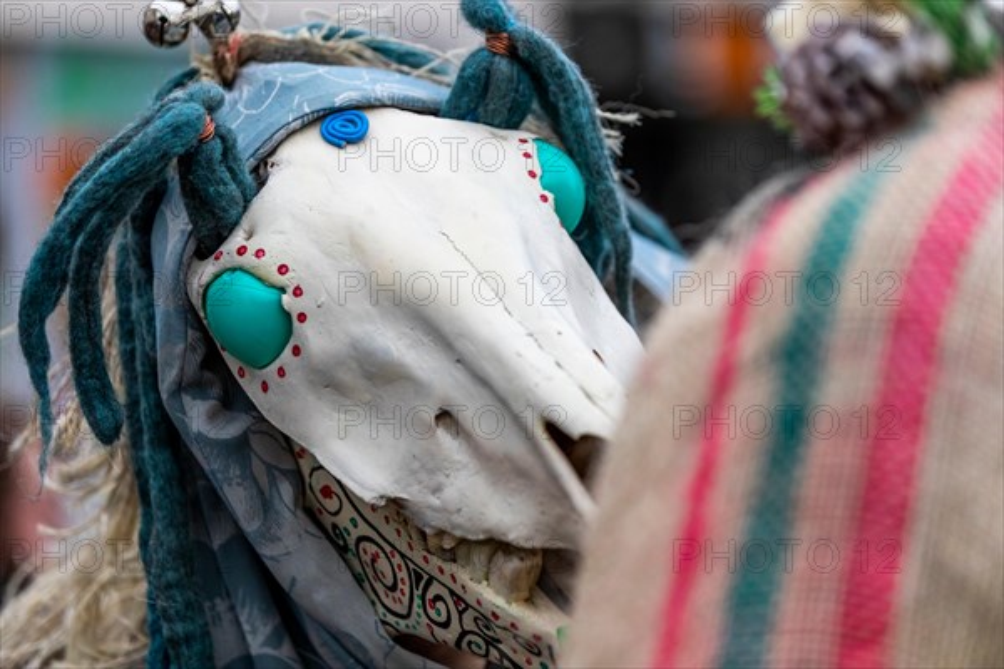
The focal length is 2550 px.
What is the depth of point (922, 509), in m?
1.15
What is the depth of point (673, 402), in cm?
117.4
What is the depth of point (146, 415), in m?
1.63
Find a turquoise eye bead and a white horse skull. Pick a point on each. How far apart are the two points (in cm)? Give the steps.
Turquoise eye bead: pixel (248, 318), depth ≈ 150.2 cm
White horse skull: pixel (432, 326), depth ≈ 145.7 cm
Offset in the image plane ≈ 11.0 cm
Depth offset = 150.2 - 145.7 = 4.5 cm
Straight-line distance = √(offset in the image plane² + depth offset²) = √(11.0² + 4.5²) = 11.9 cm
